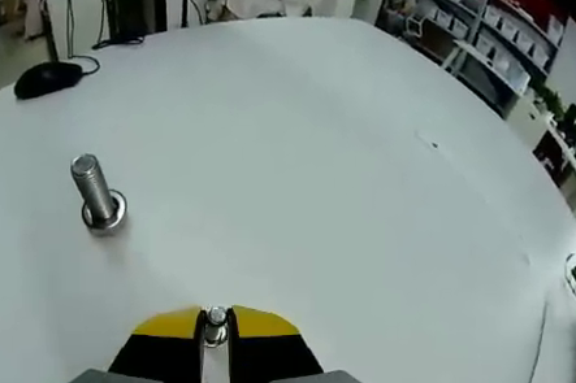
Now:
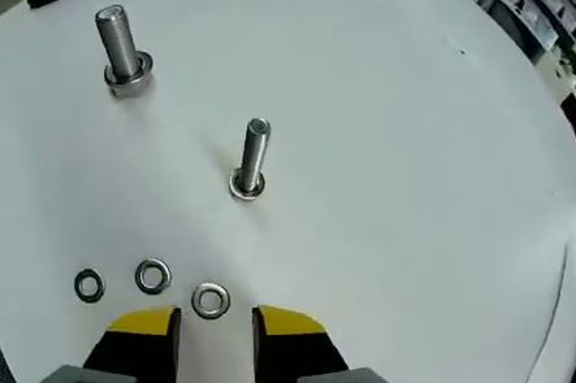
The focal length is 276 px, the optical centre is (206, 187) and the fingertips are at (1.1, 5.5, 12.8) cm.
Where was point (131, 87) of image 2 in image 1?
[107, 230]
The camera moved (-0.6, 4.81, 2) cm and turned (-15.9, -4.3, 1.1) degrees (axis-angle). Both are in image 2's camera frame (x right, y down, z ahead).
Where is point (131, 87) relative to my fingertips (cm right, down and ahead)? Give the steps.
Same point in image 1: (107, 230)
Lens distortion: too large to triangulate
Estimated depth ~ 17.8 cm
Right of the camera ~ -5.2 cm
Down from the camera ~ -6.9 cm
From the fingertips = (right, down, depth) - fingertips = (-5.2, -6.9, 17.8) - (1.1, 5.5, 12.8) = (-6.3, -12.4, 5.0) cm
Would closing now pinch that exact spot? no
